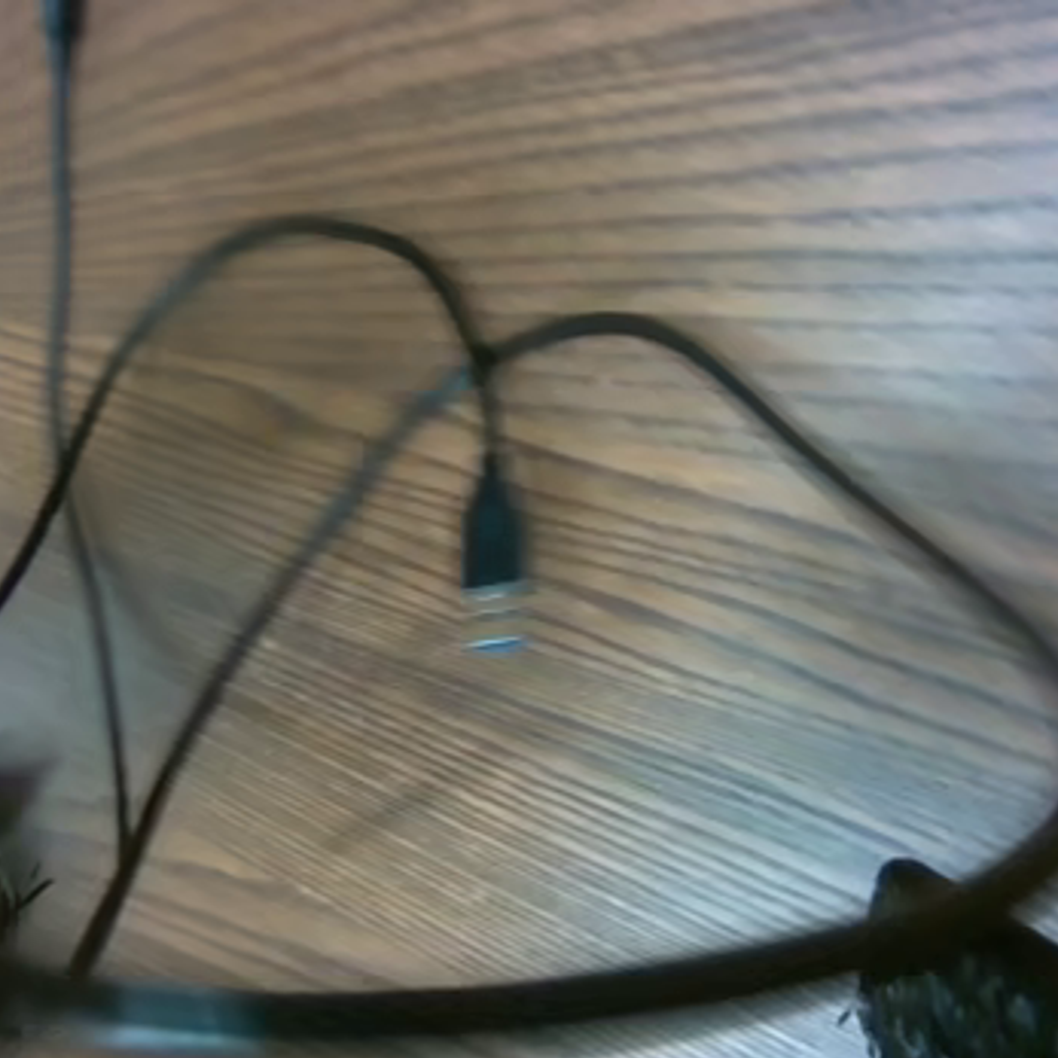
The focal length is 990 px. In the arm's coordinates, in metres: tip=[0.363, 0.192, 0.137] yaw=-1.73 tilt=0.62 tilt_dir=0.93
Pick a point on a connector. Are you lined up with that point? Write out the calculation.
Connector: pixel (492, 529)
Where the gripper would land if it went straight down: (814, 620)
Error right in the picture ≈ -0.082 m
Error up in the picture ≈ 0.014 m
Picture right, in the arm's axes = (cos(yaw), sin(yaw)) = (cos(-1.73), sin(-1.73)) = (-0.159, -0.987)
Picture up, in the arm's axes = (-sin(yaw), cos(yaw)) = (0.987, -0.159)
Move = error right · picture right + error up · picture up = -0.082 · (-0.159, -0.987) + 0.014 · (0.987, -0.159) = (0.027, 0.079) m
New position = tip + move = (0.363, 0.192) + (0.027, 0.079) = (0.390, 0.271) m
Length of the move = √(0.027² + 0.079²) = 0.083 m
Lined up (within 0.02 m)? 0.083 ≥ 0.02, so no
